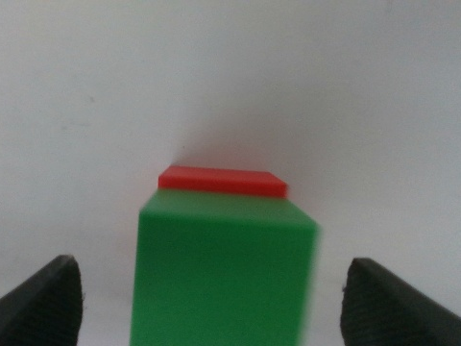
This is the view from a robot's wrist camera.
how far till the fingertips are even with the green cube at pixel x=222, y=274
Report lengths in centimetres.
2.8 cm

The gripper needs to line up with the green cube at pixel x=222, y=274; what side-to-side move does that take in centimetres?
0.5 cm right

